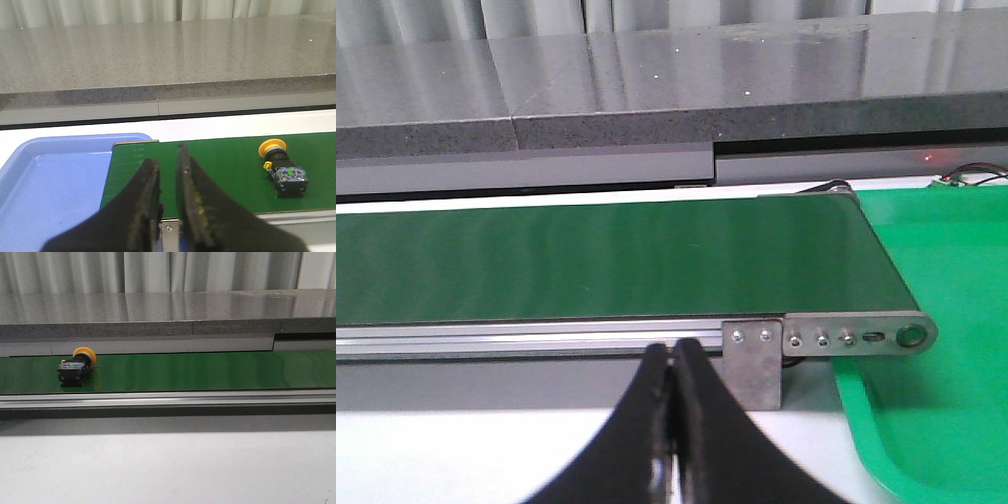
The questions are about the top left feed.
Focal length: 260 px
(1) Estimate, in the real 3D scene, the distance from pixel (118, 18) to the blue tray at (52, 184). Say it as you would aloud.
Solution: Thirty-two inches
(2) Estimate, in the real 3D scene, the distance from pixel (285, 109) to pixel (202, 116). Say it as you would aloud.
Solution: Eight inches
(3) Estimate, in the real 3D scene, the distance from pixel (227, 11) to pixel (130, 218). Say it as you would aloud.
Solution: Forty-four inches
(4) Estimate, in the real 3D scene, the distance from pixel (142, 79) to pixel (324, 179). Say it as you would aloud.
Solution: Sixteen inches
